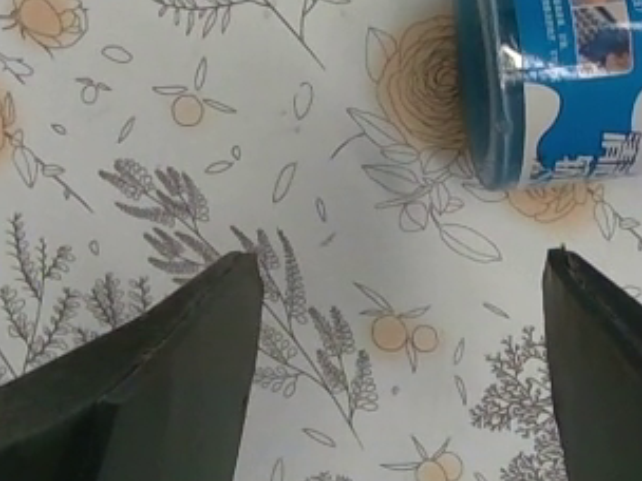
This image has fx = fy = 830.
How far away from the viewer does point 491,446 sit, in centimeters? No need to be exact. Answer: 26 cm
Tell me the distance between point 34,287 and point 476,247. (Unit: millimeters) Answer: 131 mm
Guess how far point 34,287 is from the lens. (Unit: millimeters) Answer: 255 mm
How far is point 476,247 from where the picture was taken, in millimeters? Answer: 250 mm
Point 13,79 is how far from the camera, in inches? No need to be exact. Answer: 10 in
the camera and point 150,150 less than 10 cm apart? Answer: no
